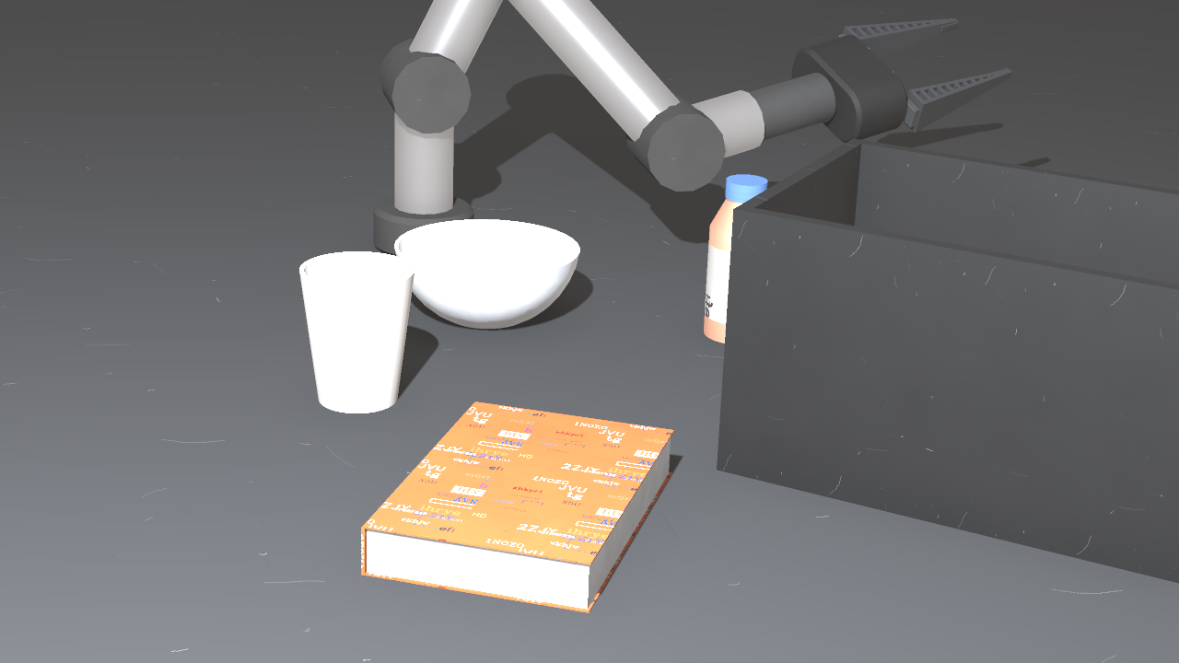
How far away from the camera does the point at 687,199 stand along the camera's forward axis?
1.78m

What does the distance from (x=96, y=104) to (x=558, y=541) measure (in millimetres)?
1145

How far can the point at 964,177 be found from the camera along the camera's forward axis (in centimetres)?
129.4

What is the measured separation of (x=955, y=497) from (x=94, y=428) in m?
0.54

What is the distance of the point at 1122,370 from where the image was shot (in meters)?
1.08

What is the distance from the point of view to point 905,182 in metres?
1.31

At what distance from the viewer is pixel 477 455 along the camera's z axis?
1161 millimetres

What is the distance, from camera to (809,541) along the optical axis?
1136 mm

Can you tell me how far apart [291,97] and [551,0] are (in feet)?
2.07

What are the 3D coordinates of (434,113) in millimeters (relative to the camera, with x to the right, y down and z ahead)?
(-123, -172, 1554)

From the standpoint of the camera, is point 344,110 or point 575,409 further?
point 344,110

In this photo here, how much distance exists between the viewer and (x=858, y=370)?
1159 millimetres

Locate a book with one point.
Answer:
(520, 506)

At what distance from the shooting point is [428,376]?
1356 millimetres

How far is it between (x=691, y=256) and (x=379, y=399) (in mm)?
417

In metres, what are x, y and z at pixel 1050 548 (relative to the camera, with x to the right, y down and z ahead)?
(0.266, 0.125, 1.134)

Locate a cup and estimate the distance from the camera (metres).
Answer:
(357,327), 1.260 metres

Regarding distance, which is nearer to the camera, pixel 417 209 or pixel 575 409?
pixel 575 409

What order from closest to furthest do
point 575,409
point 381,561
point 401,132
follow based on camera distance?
point 381,561
point 575,409
point 401,132
